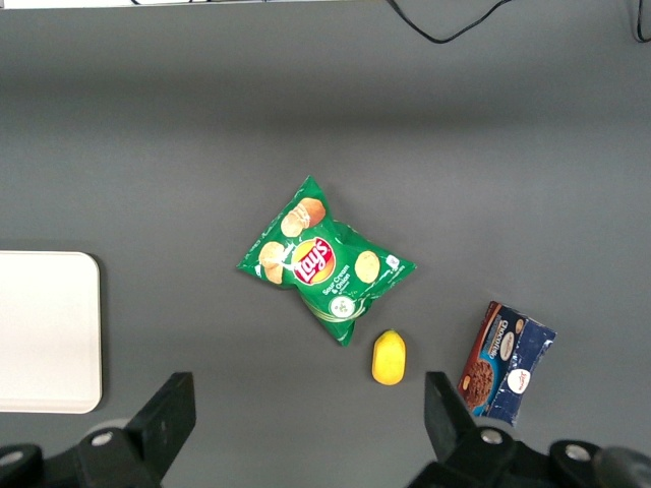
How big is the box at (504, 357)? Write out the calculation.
Real span: about 15.4 cm
Edges: (478, 415), (524, 315)
Apparent span = sqrt((524 - 478)^2 + (415 - 315)^2) = 110 px
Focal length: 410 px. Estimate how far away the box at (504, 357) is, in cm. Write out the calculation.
Distance = focal length * real span / apparent span = 410 * 15.4 / 110 = 57.4 cm
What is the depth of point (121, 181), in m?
0.594
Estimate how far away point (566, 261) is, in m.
0.604
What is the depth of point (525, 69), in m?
0.588
